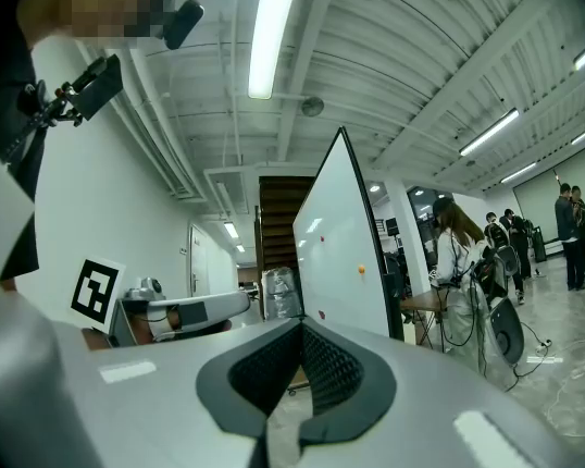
The distance from the camera to the surface at x=202, y=117 is 1.46 metres.
From where the picture was taken, the surface at x=346, y=266 is about 0.65 metres away.
The camera's distance to the surface at x=226, y=195 is greater than its distance to the surface at x=333, y=159 by 1.96 metres.
The camera sees the surface at x=201, y=172 at a depth of 2.29 metres.
The depth of the surface at x=172, y=118 is 1.32 metres.
In this image, the depth of the surface at x=196, y=112 is roughly 1.39 metres.
The Euclidean distance from the surface at x=201, y=172 to the surface at x=196, y=112 measures 1.03 metres.
